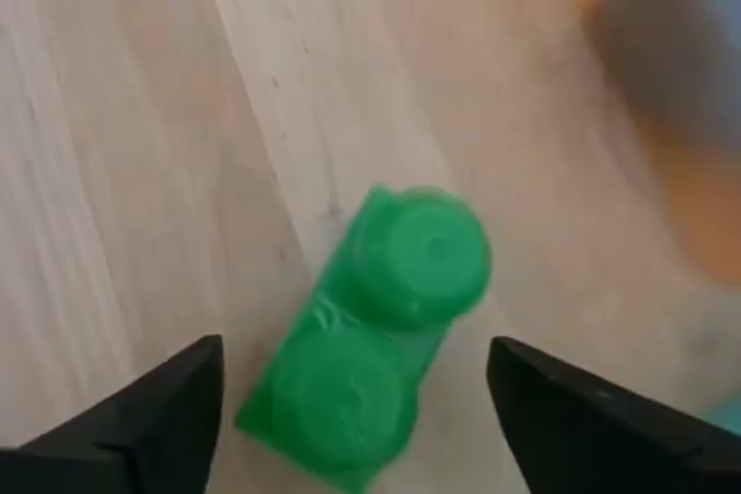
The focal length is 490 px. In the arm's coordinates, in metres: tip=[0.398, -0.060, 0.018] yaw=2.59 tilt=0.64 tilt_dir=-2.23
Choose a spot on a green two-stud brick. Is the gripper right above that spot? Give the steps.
Green two-stud brick: pixel (366, 339)
Spot straight below the gripper: (362, 357)
Gap right in the image ~ -0.003 m
Gap up in the image ~ 0.001 m
Image right, in the arm's axes = (cos(yaw), sin(yaw)) = (cos(2.59), sin(2.59)) = (-0.852, 0.524)
Image up, in the arm's axes = (-sin(yaw), cos(yaw)) = (-0.524, -0.852)
Move = gap right * image right + gap up * image up = -0.003 * (-0.852, 0.524) + 0.001 * (-0.524, -0.852) = (0.002, -0.002) m
Target = tip + move = (0.398, -0.060) + (0.002, -0.002) = (0.400, -0.062) m
Distance to move = sqrt(0.002**2 + (-0.002)**2) = 0.003 m
Lined up (within 0.02 m)? 0.003 < 0.02, so yes
